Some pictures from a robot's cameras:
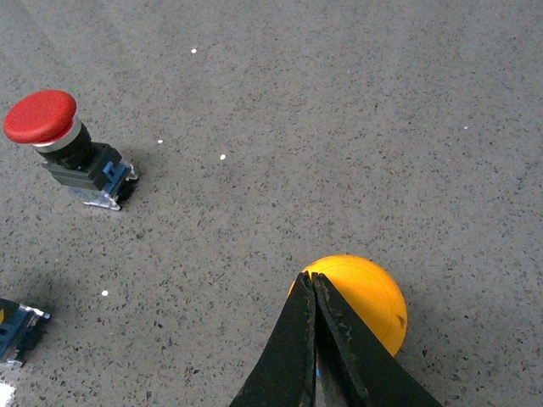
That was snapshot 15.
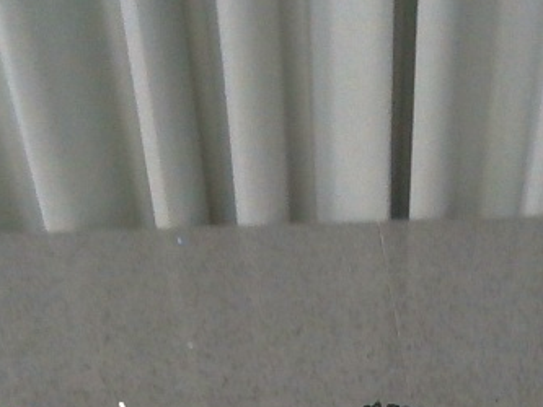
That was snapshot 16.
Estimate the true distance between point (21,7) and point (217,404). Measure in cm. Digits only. 39.6
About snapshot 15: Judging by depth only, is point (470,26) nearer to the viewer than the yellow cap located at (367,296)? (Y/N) N
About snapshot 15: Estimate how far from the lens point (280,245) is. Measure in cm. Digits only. 21.1
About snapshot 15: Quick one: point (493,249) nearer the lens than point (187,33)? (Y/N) Y
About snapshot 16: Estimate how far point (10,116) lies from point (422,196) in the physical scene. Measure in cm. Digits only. 42.1
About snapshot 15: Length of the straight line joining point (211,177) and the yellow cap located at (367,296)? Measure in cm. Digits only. 16.8
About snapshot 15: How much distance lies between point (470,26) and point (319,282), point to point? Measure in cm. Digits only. 32.9
